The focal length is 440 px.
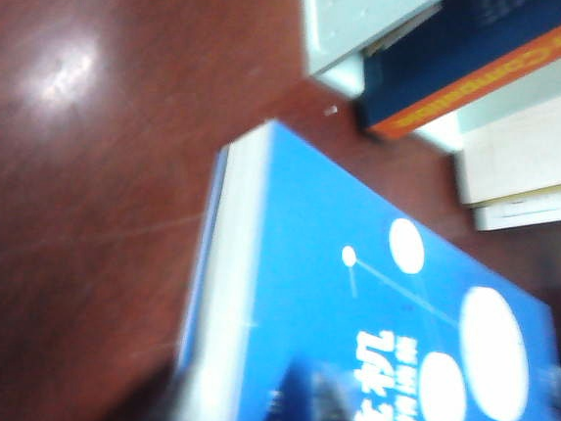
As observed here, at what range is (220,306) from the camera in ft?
0.34

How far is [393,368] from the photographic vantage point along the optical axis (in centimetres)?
13.1

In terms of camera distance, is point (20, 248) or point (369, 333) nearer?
point (20, 248)

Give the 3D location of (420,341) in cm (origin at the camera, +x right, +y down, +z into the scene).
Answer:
(4.6, 4.3, 14.4)

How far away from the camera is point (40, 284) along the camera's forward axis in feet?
0.31

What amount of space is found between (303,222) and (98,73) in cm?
6.4

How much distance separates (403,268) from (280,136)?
6.4 cm

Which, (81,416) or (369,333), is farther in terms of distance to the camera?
(369,333)

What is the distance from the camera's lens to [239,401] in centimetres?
9.3

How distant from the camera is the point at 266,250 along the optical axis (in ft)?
0.36

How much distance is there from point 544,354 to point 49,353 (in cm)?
22.8

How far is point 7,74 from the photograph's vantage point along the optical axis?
98 millimetres

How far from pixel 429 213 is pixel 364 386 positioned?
0.372 feet

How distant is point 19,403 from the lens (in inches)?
3.39

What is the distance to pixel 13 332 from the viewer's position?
0.09m

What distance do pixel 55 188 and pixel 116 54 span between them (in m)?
0.04

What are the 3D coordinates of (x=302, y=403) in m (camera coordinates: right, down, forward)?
(0.005, 0.045, 0.103)

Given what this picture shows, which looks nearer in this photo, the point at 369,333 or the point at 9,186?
the point at 9,186

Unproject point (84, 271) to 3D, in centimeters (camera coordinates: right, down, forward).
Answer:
(-4.3, 1.4, 10.1)

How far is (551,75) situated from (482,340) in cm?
12.5

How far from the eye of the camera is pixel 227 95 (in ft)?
0.46
